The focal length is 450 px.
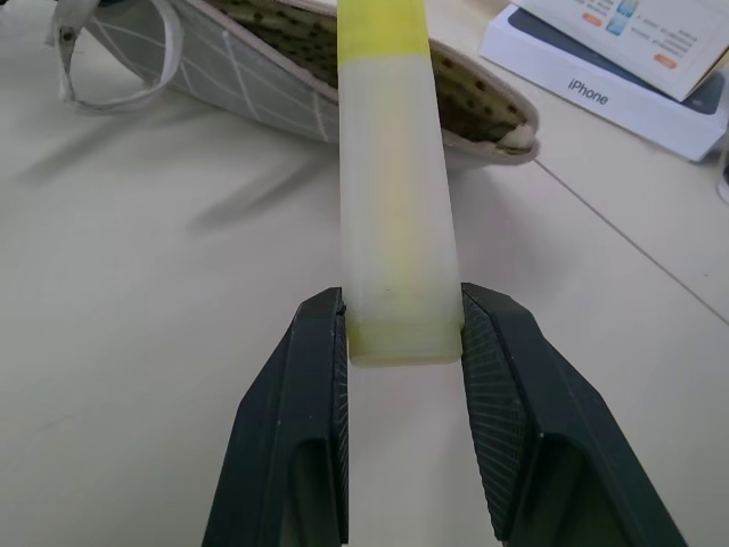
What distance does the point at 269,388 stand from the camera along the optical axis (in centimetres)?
6.6

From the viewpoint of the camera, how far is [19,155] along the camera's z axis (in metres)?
0.21

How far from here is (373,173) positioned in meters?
0.10

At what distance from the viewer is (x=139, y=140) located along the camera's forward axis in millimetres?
230

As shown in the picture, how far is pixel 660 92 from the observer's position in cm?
30.6

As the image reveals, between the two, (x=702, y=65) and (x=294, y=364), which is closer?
(x=294, y=364)

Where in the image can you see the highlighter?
(393, 194)

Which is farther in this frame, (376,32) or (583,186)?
(583,186)

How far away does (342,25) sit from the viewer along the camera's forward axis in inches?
4.37

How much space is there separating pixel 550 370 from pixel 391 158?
0.181 ft

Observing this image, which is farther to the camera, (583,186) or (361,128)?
(583,186)

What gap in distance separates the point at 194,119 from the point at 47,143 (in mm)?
71

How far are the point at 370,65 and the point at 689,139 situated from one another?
0.30 m

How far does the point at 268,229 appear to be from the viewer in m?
0.21

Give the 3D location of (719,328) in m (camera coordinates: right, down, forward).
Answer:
(0.190, 0.030, 0.234)

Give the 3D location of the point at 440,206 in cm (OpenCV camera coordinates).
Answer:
(1.7, -1.4, 9.6)

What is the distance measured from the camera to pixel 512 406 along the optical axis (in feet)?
0.21

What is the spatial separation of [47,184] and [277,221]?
0.347 feet
